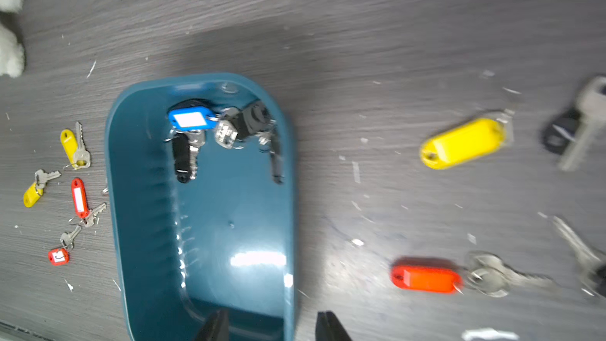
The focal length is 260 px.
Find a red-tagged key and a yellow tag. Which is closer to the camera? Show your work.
Red-tagged key: at (77, 187), depth ~ 34.7 cm
Yellow tag: at (476, 138), depth ~ 17.4 cm
Comparison: 17.4 < 34.7
Answer: yellow tag
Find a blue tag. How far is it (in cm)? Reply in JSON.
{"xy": [187, 119], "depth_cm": 23.3}
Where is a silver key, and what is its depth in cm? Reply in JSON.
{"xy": [82, 158], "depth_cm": 33.1}
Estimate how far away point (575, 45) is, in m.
0.16
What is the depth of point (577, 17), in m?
0.15
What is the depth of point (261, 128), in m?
0.22
